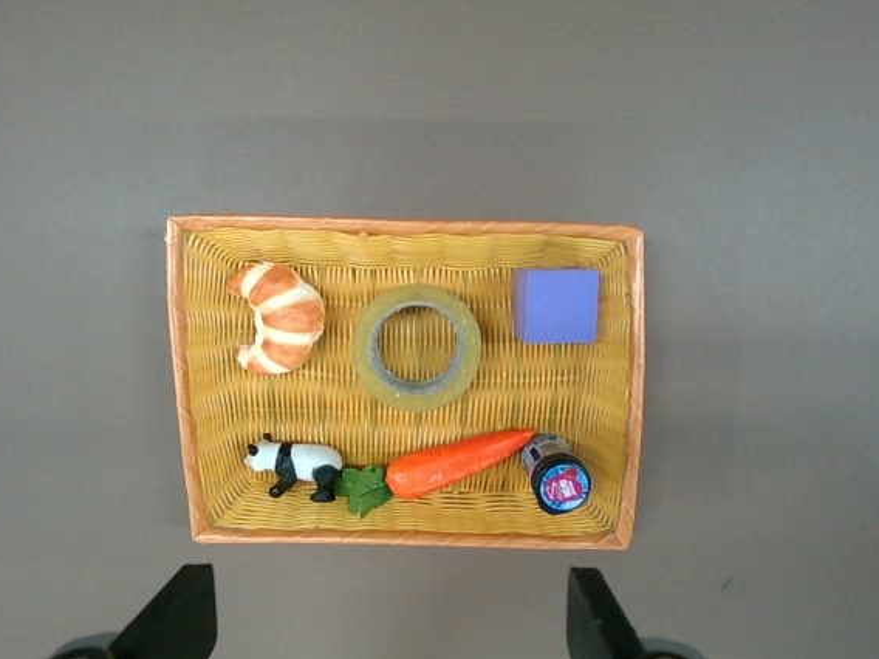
Q1. In an image editor, if I drag the croissant horizontally until it overlaps the gripper, which direction, right or left, do I drag?
Options: right | left
A1. right

Q2. If the photo is rotated 180 degrees, on which side of the tape does the purple block located at (557, 305) appear, right or left?
Options: left | right
A2. left

Q3. Sorting the image centre and the croissant by x ascending, which comes first, the object or the centre?
Options: the object | the centre
A3. the object

Q4. If the image were rotated by four quarter turns, would the toy panda sit on the left or right?
Options: right | left
A4. left

Q5. Measured horizontally, which is nearer the right border of the photo: the carrot or the toy panda?
Options: the toy panda | the carrot
A5. the carrot

Q6. Seen from the camera, which direction should I sweep my arm to get from the purple block located at (557, 305) over to the tape: right or left?
Options: left | right
A6. left

